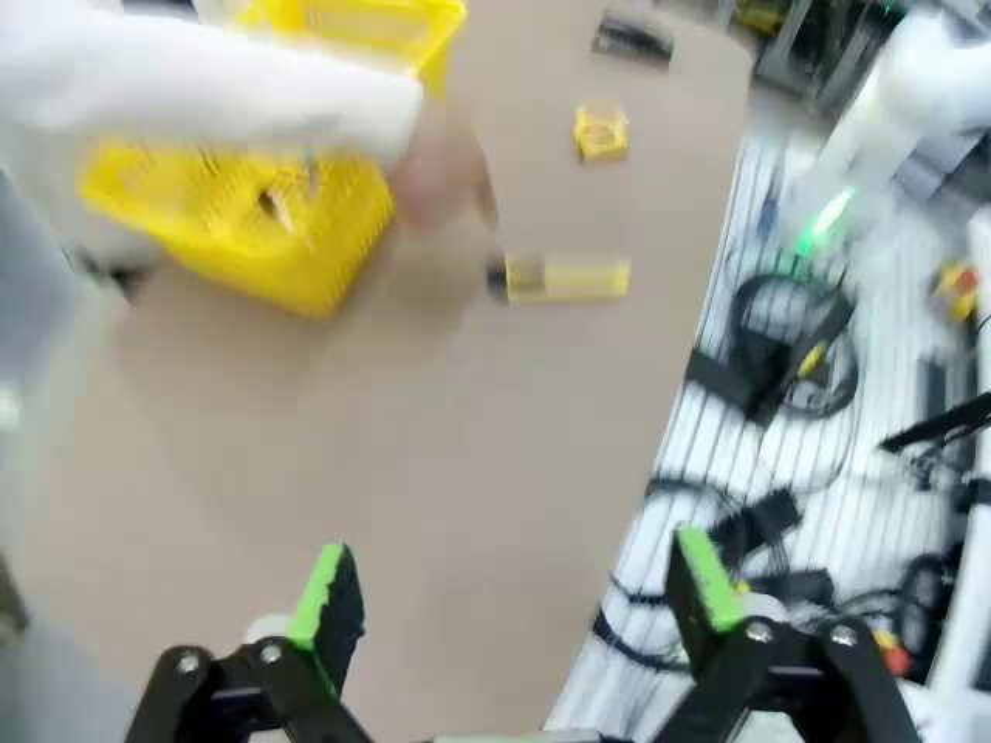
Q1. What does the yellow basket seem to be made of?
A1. It seems to be made of plastic.

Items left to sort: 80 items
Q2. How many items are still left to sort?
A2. 80 items

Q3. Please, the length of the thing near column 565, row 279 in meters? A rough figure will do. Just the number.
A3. 0.15

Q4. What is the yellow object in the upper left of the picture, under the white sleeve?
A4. It is a yellow basket with holes in its sides.

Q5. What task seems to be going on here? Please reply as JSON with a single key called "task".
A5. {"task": "a person is placing or picking up small items on a table beside a yellow basket"}

